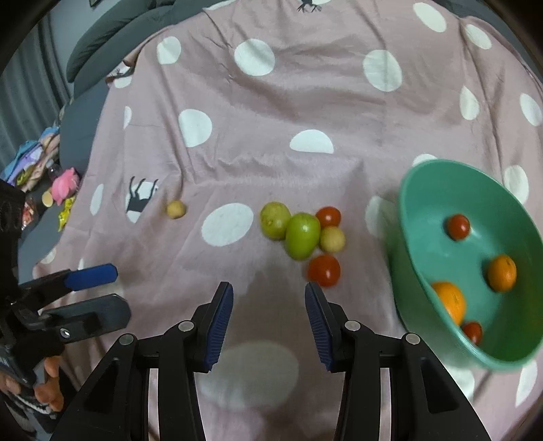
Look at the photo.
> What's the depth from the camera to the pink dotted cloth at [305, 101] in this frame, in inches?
10.7 in
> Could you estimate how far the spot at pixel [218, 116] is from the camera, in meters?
0.302 m
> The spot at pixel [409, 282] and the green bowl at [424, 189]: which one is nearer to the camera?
The spot at pixel [409, 282]
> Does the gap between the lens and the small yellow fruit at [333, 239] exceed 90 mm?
Yes
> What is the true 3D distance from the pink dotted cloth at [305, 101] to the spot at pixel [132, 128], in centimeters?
30.6 cm
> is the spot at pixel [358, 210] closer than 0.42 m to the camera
Yes
